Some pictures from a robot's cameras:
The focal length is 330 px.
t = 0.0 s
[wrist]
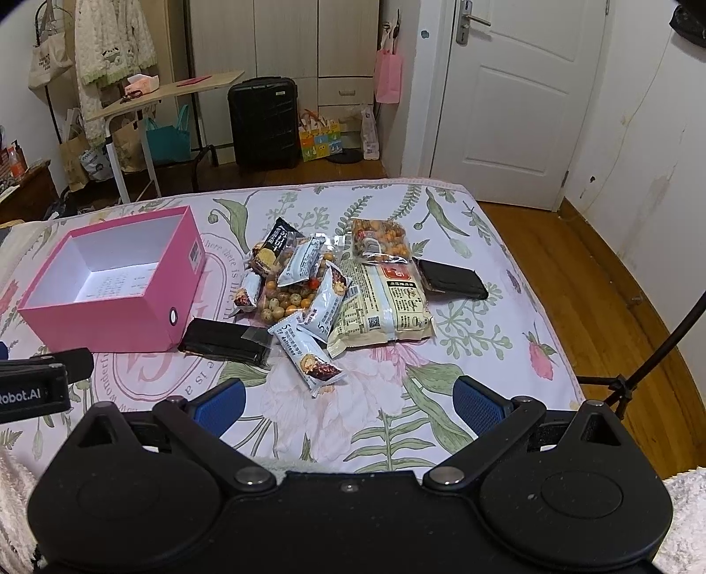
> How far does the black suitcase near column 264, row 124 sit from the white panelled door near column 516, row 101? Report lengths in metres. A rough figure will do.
approximately 1.3 meters
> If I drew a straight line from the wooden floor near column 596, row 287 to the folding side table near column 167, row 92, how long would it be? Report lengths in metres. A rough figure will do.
approximately 2.0 meters
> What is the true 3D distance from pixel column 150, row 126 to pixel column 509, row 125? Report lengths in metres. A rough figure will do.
approximately 1.9 meters
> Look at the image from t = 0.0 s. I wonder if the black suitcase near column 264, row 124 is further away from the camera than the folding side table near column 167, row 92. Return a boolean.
true
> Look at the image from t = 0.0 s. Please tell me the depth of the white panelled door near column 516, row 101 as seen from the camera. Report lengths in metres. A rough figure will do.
approximately 1.2 meters
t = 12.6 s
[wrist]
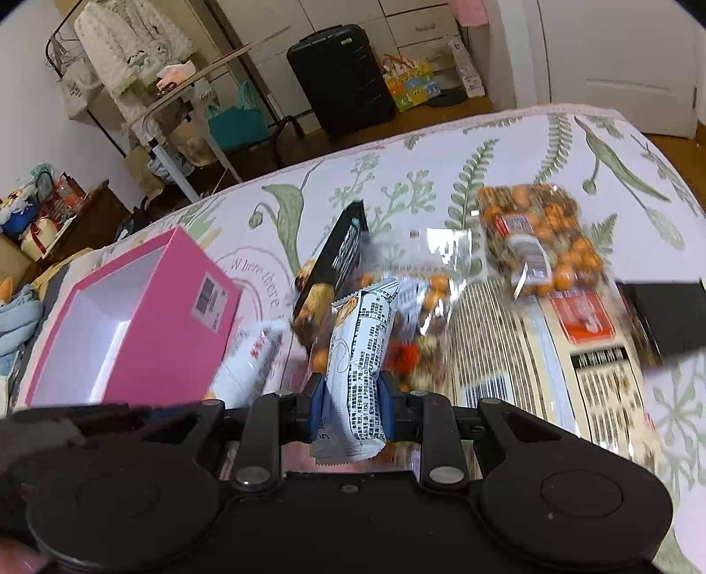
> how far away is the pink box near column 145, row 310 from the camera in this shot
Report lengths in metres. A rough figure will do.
approximately 0.2 meters
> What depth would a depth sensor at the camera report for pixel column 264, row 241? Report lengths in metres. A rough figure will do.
approximately 0.4 meters
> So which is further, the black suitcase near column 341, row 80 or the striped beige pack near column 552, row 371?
the black suitcase
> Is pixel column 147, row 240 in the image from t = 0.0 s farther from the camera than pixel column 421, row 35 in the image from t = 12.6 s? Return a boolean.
false
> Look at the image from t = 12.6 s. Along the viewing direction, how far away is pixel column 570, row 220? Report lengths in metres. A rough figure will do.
approximately 0.2 meters
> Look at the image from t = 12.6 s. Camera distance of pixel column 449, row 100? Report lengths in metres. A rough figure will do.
approximately 1.3 meters
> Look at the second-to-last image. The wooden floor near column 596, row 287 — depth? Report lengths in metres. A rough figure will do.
approximately 1.2 meters
